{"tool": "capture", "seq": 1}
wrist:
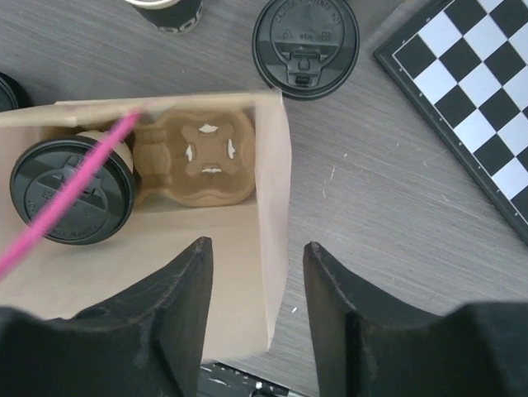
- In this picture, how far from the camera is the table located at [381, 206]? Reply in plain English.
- About 42.5 centimetres.
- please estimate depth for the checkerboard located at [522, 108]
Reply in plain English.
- Roughly 39.7 centimetres from the viewpoint.
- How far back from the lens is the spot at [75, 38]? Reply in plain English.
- The camera is 39.9 centimetres from the spot at [75, 38].
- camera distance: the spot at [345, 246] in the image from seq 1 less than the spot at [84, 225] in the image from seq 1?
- No.
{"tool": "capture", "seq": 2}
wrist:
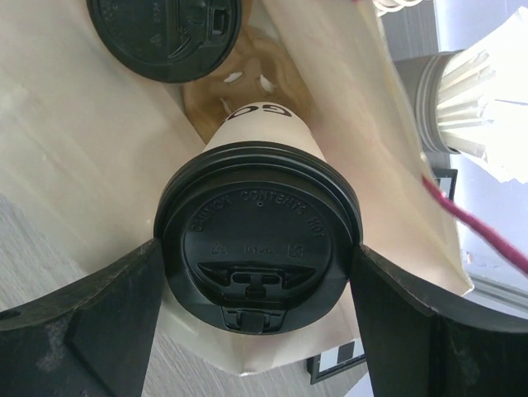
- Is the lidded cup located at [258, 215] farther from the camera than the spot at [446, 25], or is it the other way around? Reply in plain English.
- The spot at [446, 25], I'd say.
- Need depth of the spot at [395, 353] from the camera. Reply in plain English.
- The depth is 9.4 centimetres.
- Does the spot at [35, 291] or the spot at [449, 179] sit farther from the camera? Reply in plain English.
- The spot at [449, 179] lies farther out.
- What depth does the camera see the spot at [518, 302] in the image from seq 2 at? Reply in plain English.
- It's about 68.3 centimetres away.
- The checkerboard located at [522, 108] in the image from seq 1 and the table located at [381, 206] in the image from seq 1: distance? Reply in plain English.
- Straight line: 18.8 centimetres.
